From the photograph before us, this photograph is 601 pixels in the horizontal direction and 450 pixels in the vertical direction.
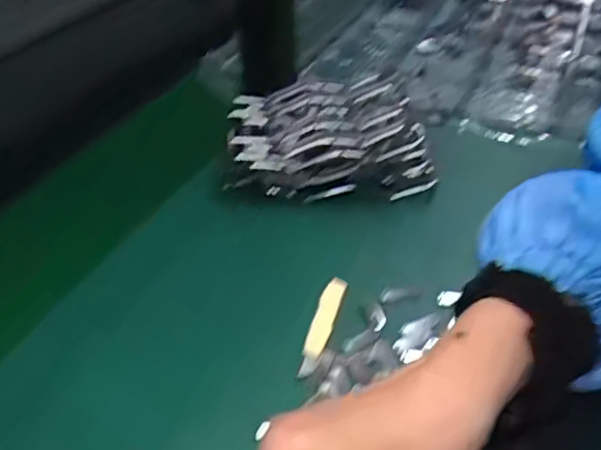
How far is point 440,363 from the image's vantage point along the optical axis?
24.5 cm

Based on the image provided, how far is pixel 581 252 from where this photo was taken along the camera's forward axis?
0.263 metres

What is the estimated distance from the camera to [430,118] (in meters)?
0.563

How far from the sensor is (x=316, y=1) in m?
0.872

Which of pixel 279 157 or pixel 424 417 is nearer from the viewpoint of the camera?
pixel 424 417

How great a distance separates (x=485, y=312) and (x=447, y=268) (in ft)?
1.117

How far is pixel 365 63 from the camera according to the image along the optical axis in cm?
71.5

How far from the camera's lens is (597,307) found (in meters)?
0.262

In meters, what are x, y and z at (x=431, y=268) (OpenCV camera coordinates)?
(0.127, 0.042, 0.597)

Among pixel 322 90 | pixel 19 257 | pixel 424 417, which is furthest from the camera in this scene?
pixel 19 257

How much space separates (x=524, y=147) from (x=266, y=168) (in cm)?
25.8

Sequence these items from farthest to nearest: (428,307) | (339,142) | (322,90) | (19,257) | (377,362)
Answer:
(19,257), (322,90), (339,142), (428,307), (377,362)

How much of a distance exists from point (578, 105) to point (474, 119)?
133 millimetres

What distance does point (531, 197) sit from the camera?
0.287 metres

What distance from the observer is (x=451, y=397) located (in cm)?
23.0

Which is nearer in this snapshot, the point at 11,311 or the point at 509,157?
the point at 509,157

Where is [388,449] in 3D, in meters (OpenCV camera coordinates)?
(0.032, 0.080, 0.219)

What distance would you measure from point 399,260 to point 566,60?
32.8cm

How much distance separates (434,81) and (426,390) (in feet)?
1.481

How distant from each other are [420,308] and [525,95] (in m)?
0.339

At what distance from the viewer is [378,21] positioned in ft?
2.547

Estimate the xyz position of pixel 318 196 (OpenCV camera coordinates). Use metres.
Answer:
(0.015, -0.024, 0.513)

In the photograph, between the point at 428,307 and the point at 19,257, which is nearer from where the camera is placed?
the point at 428,307
